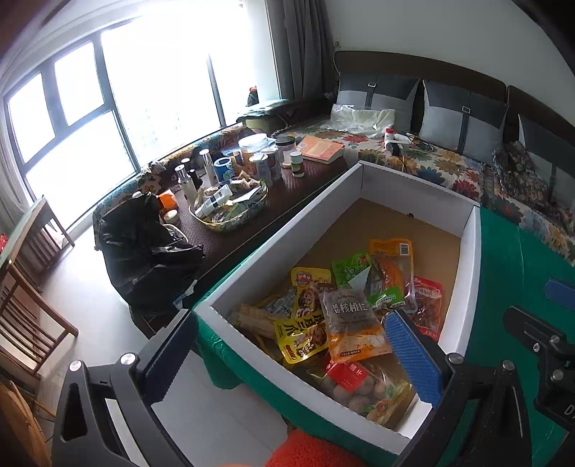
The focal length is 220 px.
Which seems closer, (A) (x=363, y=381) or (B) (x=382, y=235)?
(A) (x=363, y=381)

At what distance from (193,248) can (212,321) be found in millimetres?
241

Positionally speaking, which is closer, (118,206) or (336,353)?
(336,353)

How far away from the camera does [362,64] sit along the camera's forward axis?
3.733 ft

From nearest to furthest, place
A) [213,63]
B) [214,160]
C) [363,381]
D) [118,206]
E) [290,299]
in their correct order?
[363,381]
[290,299]
[118,206]
[214,160]
[213,63]

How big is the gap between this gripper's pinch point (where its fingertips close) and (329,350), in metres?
0.146

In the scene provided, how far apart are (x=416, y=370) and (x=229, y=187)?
2.218 feet

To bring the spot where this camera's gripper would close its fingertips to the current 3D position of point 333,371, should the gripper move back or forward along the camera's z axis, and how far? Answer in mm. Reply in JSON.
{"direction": "forward", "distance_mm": 101}

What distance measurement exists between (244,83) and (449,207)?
113.55 inches

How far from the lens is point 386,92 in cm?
105.8

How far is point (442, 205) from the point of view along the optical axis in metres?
0.407

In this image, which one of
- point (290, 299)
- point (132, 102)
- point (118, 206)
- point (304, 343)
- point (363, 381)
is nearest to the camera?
point (363, 381)

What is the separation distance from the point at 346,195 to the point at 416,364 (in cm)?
45.1

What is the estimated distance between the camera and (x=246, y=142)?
75.7cm

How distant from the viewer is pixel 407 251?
1.280 ft

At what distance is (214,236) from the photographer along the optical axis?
59.3 cm

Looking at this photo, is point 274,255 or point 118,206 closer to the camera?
point 274,255

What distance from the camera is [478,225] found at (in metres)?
0.308

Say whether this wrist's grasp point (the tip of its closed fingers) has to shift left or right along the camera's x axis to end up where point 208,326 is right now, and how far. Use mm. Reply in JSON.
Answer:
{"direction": "left", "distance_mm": 96}

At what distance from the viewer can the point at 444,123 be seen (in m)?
0.909

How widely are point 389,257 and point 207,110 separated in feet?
9.254

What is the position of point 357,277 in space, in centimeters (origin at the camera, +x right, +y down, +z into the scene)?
(11.2, 5.2, 35.8)

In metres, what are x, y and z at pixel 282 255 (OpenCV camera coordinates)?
(-0.012, 0.015, 0.362)

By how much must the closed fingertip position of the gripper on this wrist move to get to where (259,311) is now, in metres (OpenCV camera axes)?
(-0.043, 0.057, 0.173)

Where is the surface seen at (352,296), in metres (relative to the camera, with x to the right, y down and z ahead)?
(0.091, 0.072, 0.310)

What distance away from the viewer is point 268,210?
25.82 inches

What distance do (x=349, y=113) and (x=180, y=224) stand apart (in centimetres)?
123.0
